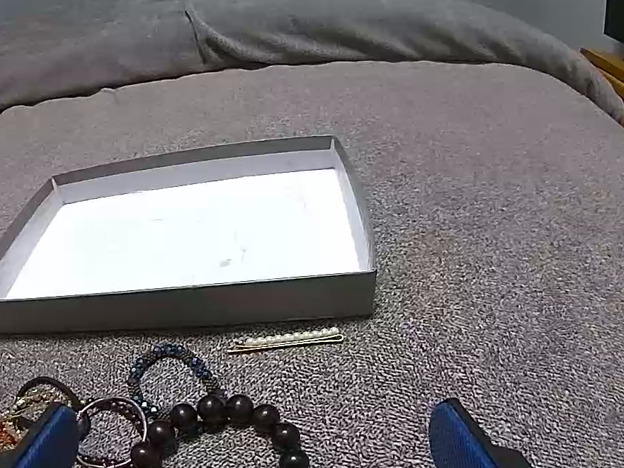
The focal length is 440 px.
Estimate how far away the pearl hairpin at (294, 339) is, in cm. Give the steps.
Actual size ≈ 6.8 cm
Endpoints: (229, 348), (341, 334)
Size in pixels = √((341 - 229)² + (348 - 334)²) = 113 px
Depth = focal length × actual size / size in pixels = 440 × 6.8 / 113 = 26.5 cm
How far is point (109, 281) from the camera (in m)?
0.327
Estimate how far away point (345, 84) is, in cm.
57.4
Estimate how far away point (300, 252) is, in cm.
31.7
